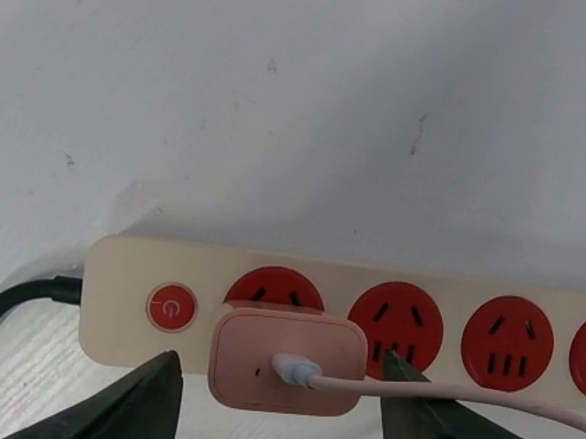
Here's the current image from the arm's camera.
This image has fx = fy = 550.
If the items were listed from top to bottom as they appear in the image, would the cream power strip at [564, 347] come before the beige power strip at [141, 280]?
No.
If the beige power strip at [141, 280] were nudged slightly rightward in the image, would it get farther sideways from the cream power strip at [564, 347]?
No.
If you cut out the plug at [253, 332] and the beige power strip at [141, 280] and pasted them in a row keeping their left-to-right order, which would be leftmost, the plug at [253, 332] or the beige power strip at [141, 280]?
The beige power strip.
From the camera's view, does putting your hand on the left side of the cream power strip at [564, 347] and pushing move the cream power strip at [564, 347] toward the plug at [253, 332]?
No.
